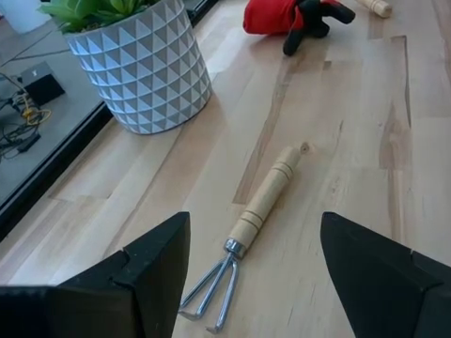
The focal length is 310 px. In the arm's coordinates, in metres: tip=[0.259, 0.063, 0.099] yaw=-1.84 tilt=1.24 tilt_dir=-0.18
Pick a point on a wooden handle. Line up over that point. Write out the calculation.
Wooden handle: at (248, 225)
Spot straight below the gripper: (291, 336)
Error right in the image ≈ -0.017 m
Error up in the image ≈ 0.069 m
Image right, in the arm's axes = (cos(yaw), sin(yaw)) = (cos(-1.84), sin(-1.84)) = (-0.266, -0.964)
Image up, in the arm's axes = (-sin(yaw), cos(yaw)) = (0.964, -0.266)
Move = error right × image right + error up × image up = -0.017 × (-0.266, -0.964) + 0.069 × (0.964, -0.266) = (0.071, -0.002) m
Target = tip + move = (0.259, 0.063) + (0.071, -0.002) = (0.330, 0.061) m
Distance to move = √(0.071² + (-0.002)²) = 0.071 m
Lined up before the move (within 0.02 m)? 0.071 ≥ 0.02, so no
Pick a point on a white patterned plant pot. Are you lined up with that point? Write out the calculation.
White patterned plant pot: at (139, 54)
Spot straight below the gripper: (291, 336)
Error right in the image ≈ -0.098 m
Error up in the image ≈ 0.228 m
Image right, in the arm's axes = (cos(yaw), sin(yaw)) = (cos(-1.84), sin(-1.84)) = (-0.266, -0.964)
Image up, in the arm's axes = (-sin(yaw), cos(yaw)) = (0.964, -0.266)
Move = error right × image right + error up × image up = -0.098 × (-0.266, -0.964) + 0.228 × (0.964, -0.266) = (0.246, 0.034) m
Target = tip + move = (0.259, 0.063) + (0.246, 0.034) = (0.505, 0.097) m
Distance to move = √(0.246² + 0.034²) = 0.248 m
Lined up (within 0.02 m)? 0.248 ≥ 0.02, so no
